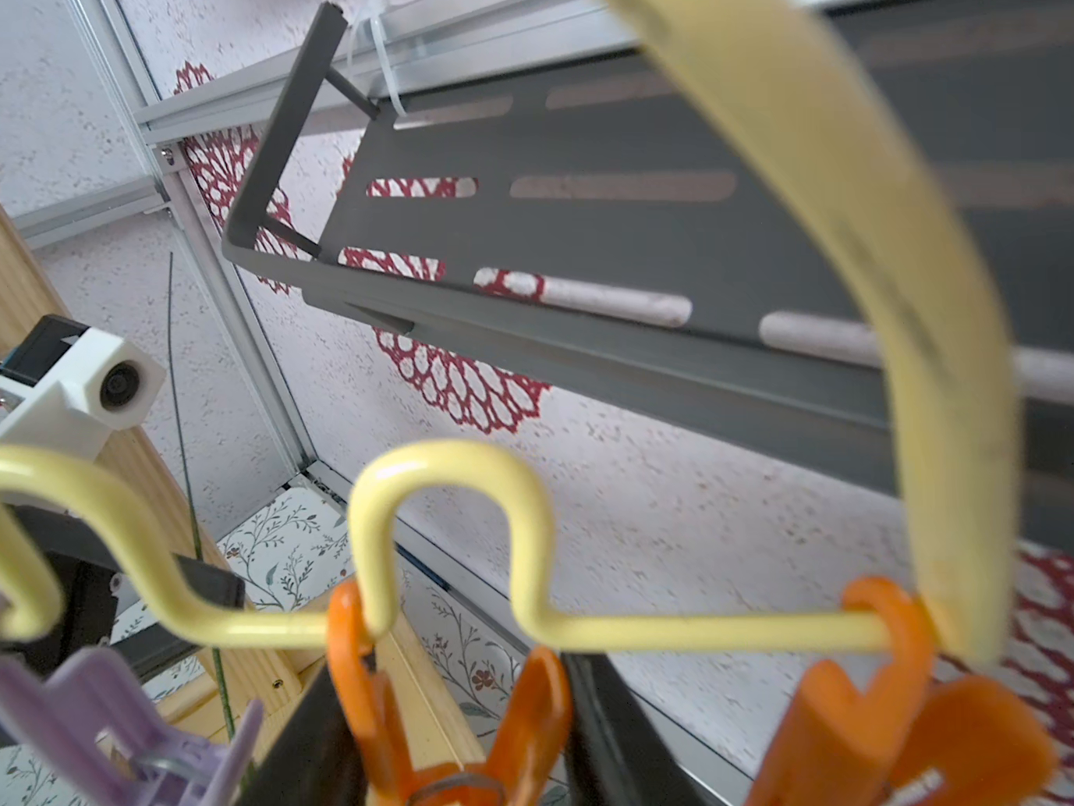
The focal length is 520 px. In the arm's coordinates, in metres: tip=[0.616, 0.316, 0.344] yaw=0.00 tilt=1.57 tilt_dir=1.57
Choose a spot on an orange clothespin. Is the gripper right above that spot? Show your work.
Orange clothespin: pixel (495, 786)
Going straight down, the gripper lands at: (469, 664)
Offset right in the picture ~ 0.004 m
Offset up in the picture ~ -0.018 m
Picture right, in the arm's axes = (cos(yaw), sin(yaw)) = (cos(0.00), sin(0.00)) = (1.000, 0.000)
Picture up, in the arm's axes = (-sin(yaw), cos(yaw)) = (0.000, 1.000)
Move = offset right * picture right + offset up * picture up = 0.004 * (1.000, 0.000) + (-0.018) * (0.000, 1.000) = (0.004, -0.018) m
New position = tip + move = (0.616, 0.316) + (0.004, -0.018) = (0.620, 0.298) m
Distance to move = sqrt(0.004**2 + (-0.018)**2) = 0.018 m
Lined up (within 0.02 m)? 0.018 < 0.02, so yes
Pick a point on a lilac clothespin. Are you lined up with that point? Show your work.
Lilac clothespin: pixel (74, 718)
Going straight down, the gripper lands at: (469, 664)
Offset right in the picture ~ -0.085 m
Offset up in the picture ~ 0.004 m
Picture right, in the arm's axes = (cos(yaw), sin(yaw)) = (cos(0.00), sin(0.00)) = (1.000, 0.000)
Picture up, in the arm's axes = (-sin(yaw), cos(yaw)) = (0.000, 1.000)
Move = offset right * picture right + offset up * picture up = -0.085 * (1.000, 0.000) + 0.004 * (0.000, 1.000) = (-0.085, 0.004) m
New position = tip + move = (0.616, 0.316) + (-0.085, 0.004) = (0.531, 0.320) m
Distance to move = sqrt((-0.085)**2 + 0.004**2) = 0.085 m
Lined up (within 0.02 m)? 0.085 >= 0.02, so no
